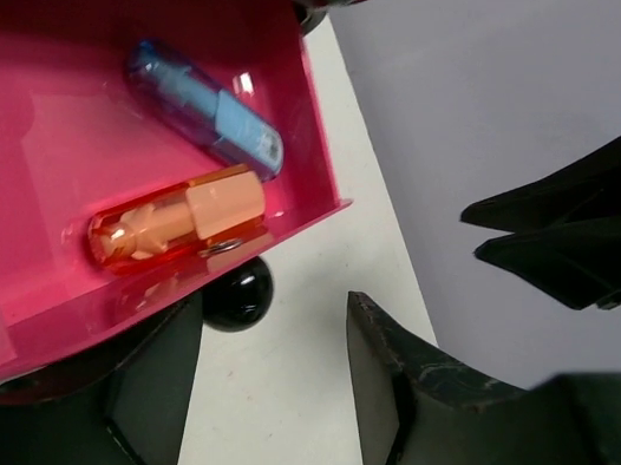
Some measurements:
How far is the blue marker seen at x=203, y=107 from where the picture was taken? 17.7 cm
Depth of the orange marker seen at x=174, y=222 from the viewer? 15.1 cm
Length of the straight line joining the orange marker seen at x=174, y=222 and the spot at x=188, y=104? 4.9 cm
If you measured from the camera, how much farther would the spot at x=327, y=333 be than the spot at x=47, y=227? 26.1 cm
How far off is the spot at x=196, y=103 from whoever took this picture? 17.4 cm
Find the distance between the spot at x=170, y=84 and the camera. 16.5 cm
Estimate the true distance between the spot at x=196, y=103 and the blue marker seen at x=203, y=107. 0.4 cm
